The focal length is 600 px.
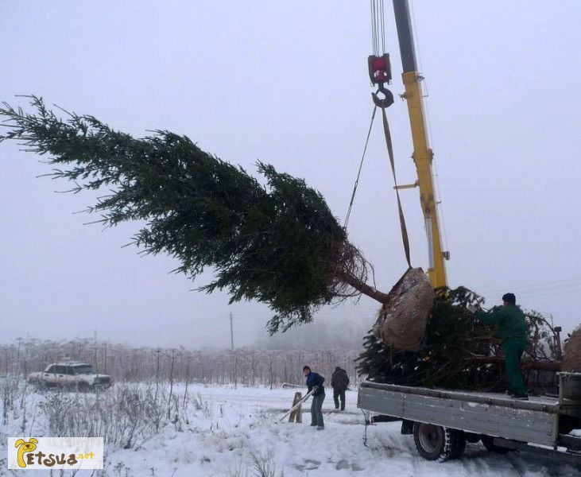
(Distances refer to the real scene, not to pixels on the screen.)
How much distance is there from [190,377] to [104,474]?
101ft

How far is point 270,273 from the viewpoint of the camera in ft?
33.7

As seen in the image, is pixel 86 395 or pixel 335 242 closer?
pixel 335 242

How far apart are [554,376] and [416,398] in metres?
2.36

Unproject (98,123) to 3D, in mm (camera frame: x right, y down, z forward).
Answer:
(-3050, -1829, 9516)

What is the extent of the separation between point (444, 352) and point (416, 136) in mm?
5677

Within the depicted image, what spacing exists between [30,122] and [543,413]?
8.27 m

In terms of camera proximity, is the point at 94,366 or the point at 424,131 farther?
the point at 94,366

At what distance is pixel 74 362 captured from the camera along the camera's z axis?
25.6 meters

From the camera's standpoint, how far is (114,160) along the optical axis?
30.6ft

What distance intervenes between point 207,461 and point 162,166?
4.87 m

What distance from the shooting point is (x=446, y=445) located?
30.3 ft

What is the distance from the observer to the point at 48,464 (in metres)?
8.73

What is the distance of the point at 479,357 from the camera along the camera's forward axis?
10.2 m

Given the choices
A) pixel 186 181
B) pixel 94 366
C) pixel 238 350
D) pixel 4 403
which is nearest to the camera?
pixel 186 181

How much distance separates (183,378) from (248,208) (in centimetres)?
3149

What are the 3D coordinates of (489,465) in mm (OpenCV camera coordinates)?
(3049, 3468, 9133)

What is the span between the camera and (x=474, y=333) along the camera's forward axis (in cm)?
1045

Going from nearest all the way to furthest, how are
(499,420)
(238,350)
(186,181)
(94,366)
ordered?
1. (499,420)
2. (186,181)
3. (94,366)
4. (238,350)

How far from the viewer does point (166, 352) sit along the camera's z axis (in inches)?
1522

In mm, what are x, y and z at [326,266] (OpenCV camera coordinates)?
(631, 498, 10547)

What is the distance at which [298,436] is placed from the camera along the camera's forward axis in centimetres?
1200

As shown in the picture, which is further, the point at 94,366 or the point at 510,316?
the point at 94,366
